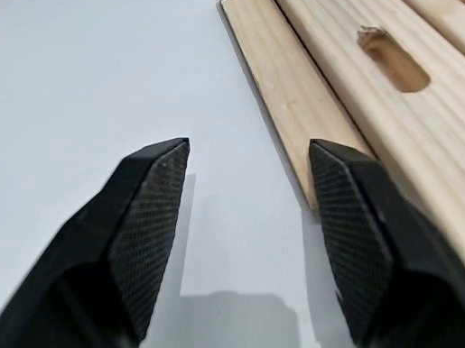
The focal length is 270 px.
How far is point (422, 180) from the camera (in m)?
0.08
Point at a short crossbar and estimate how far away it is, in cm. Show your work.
Pixel: (288, 86)
Opposite edges: (264, 105), (324, 79)
Apparent size = sqrt((324 - 264)**2 + (105 - 79)**2) = 65 px
True size ~ 3.0 cm
Distance from the camera = focal length * true size / apparent size = 270 * 3.0 / 65 = 12.5 cm
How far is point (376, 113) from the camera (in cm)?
9.6
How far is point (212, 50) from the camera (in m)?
0.16
